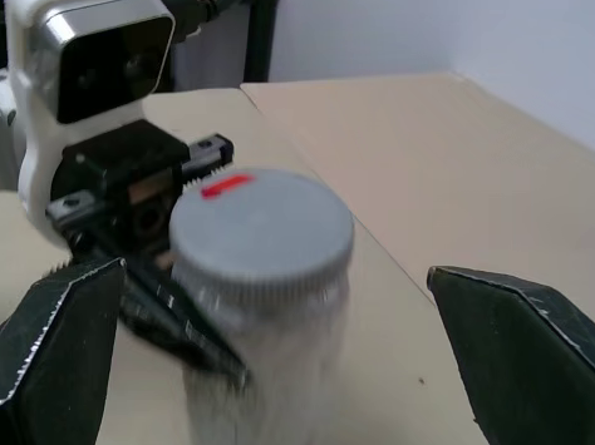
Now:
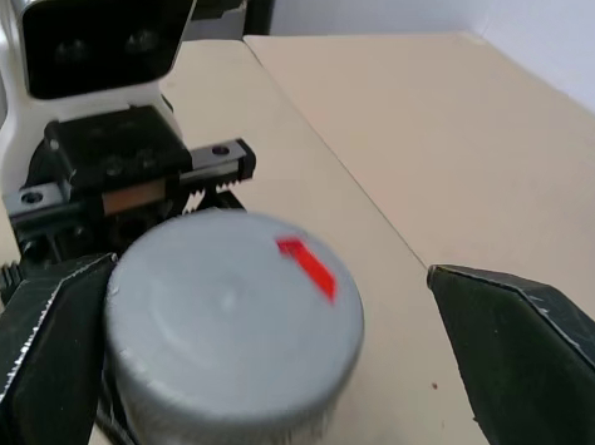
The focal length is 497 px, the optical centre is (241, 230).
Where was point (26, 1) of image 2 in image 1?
moved
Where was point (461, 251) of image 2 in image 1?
hidden
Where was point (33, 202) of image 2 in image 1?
moved
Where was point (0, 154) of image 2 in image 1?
moved
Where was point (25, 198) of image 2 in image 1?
moved
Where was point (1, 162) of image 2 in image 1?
moved
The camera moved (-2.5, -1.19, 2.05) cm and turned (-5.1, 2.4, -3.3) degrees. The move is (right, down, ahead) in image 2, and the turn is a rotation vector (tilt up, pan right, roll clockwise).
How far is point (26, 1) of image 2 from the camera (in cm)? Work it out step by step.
In image 1: it moved, so can't triangulate
Depth by eye ~ 10.7 cm
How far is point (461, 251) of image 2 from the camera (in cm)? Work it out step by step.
In image 1: hidden, so can't triangulate
Depth by eye ~ 41.6 cm
